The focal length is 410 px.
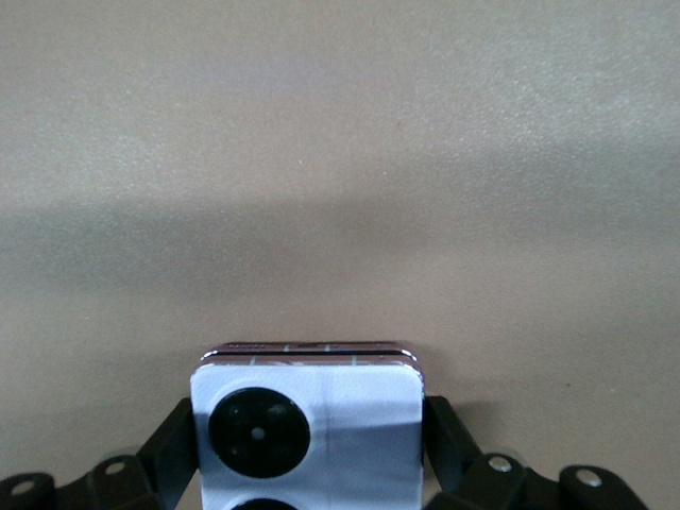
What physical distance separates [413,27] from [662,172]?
8.6cm

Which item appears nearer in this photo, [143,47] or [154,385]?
[143,47]

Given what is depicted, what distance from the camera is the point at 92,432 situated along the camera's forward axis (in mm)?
149

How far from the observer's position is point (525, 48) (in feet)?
0.384

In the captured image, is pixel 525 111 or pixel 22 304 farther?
pixel 22 304

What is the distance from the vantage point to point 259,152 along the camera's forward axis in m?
0.127

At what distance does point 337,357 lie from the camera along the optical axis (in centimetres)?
12.9

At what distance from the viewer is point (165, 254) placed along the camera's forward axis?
0.135m

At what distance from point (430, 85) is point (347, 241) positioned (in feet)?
0.173

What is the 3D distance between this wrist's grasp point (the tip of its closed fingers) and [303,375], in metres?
0.046

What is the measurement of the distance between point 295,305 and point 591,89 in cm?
11.0

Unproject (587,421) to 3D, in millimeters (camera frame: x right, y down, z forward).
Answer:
(83, 56, 138)

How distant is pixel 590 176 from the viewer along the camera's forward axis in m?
0.123

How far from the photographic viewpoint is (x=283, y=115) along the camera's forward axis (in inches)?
4.89

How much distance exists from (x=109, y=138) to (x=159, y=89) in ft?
0.074

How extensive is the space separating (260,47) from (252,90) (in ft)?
0.041

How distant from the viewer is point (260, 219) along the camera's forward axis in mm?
131

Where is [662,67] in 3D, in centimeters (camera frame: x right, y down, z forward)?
(9.1, -5.4, 11.6)

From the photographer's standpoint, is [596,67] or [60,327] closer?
[596,67]

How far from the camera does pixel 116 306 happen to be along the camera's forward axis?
0.139m

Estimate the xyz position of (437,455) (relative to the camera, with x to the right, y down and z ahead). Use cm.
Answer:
(3.0, 6.3, 12.9)

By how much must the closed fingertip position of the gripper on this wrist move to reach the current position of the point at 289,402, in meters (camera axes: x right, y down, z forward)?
(-0.005, -0.016, -0.040)

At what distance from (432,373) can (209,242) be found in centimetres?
8.5

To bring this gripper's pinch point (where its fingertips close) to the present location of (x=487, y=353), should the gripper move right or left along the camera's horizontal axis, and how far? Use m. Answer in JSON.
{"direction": "right", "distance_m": 0.059}
